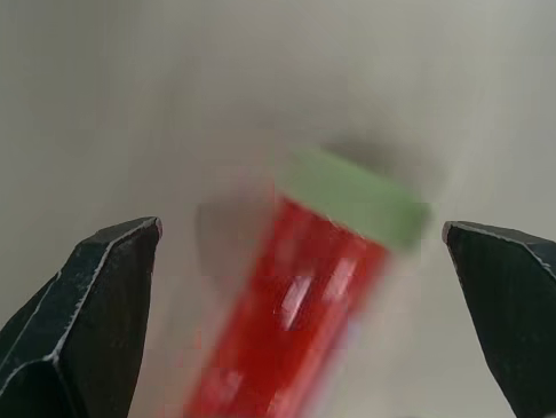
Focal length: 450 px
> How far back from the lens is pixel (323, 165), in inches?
4 in
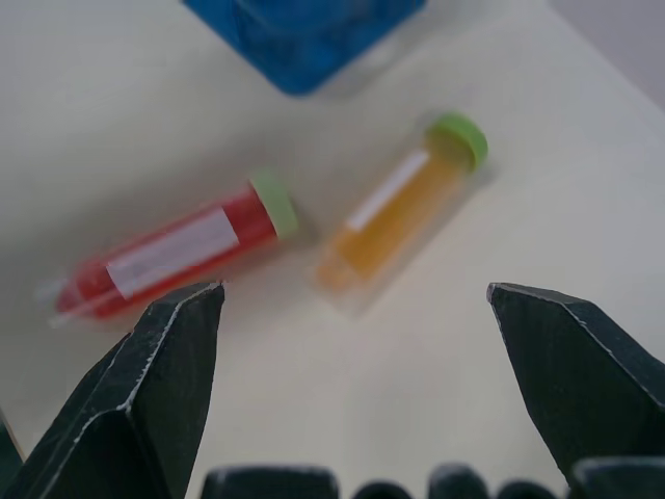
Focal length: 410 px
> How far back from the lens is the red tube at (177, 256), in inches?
7 in
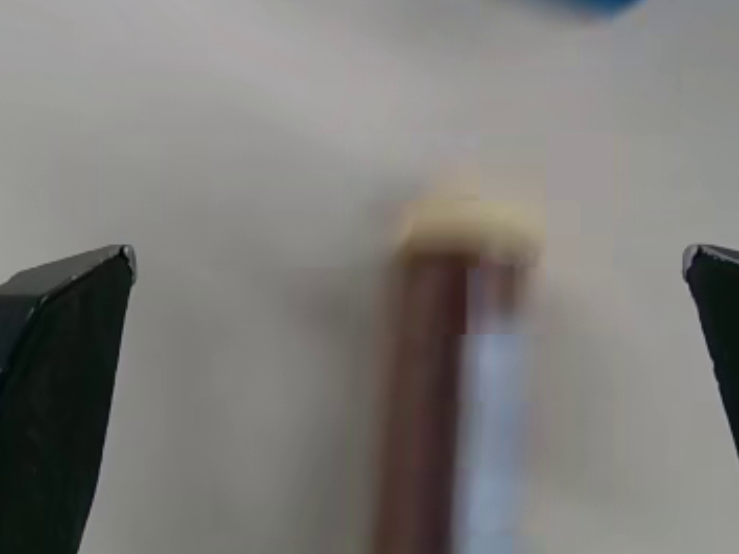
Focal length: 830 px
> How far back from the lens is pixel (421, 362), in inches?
6 in
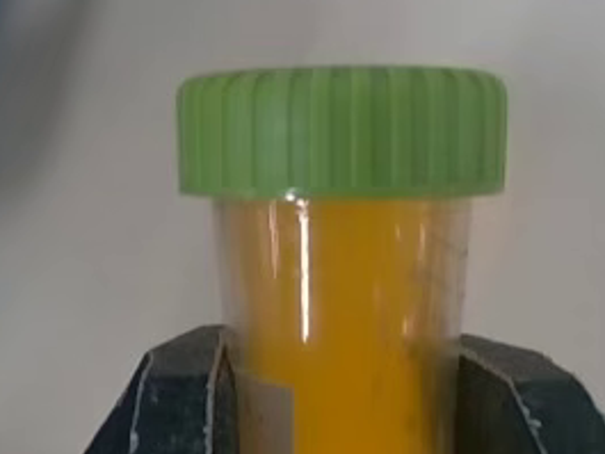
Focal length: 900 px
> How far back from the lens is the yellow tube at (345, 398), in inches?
3 in
